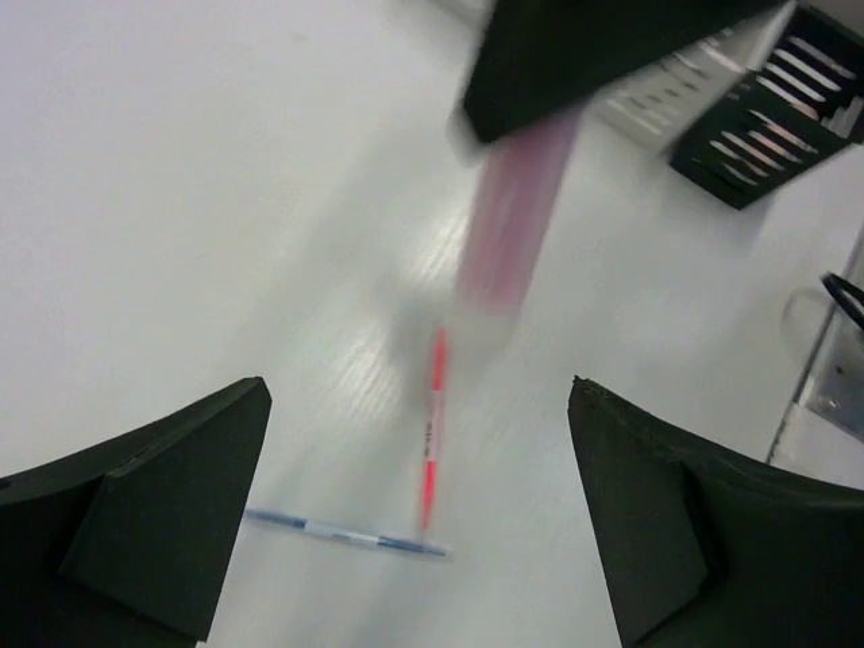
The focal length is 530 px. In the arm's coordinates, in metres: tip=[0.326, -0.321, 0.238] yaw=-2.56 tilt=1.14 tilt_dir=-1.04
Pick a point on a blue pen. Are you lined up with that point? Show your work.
Blue pen: at (344, 531)
Going straight down, the gripper lands at: (393, 437)
Offset right in the image ≈ -0.032 m
Offset up in the image ≈ -0.061 m
Image right, in the arm's axes = (cos(yaw), sin(yaw)) = (cos(-2.56), sin(-2.56)) = (-0.836, -0.549)
Image up, in the arm's axes = (-sin(yaw), cos(yaw)) = (0.549, -0.836)
Move = offset right × image right + offset up × image up = -0.032 × (-0.836, -0.549) + (-0.061) × (0.549, -0.836) = (-0.007, 0.069) m
New position = tip + move = (0.326, -0.321) + (-0.007, 0.069) = (0.319, -0.252) m
Length of the move = √((-0.007)² + 0.069²) = 0.069 m
Lined up (within 0.02 m)? 0.069 ≥ 0.02, so no
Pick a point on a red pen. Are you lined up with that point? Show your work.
Red pen: at (432, 432)
Going straight down, the gripper lands at: (393, 437)
Offset right in the image ≈ 0.027 m
Offset up in the image ≈ 0.003 m
Image right, in the arm's axes = (cos(yaw), sin(yaw)) = (cos(-2.56), sin(-2.56)) = (-0.836, -0.549)
Image up, in the arm's axes = (-sin(yaw), cos(yaw)) = (0.549, -0.836)
Move = offset right × image right + offset up × image up = 0.027 × (-0.836, -0.549) + 0.003 × (0.549, -0.836) = (-0.021, -0.017) m
New position = tip + move = (0.326, -0.321) + (-0.021, -0.017) = (0.305, -0.338) m
Length of the move = √((-0.021)² + (-0.017)²) = 0.027 m
Lined up (within 0.02 m)? 0.027 ≥ 0.02, so no
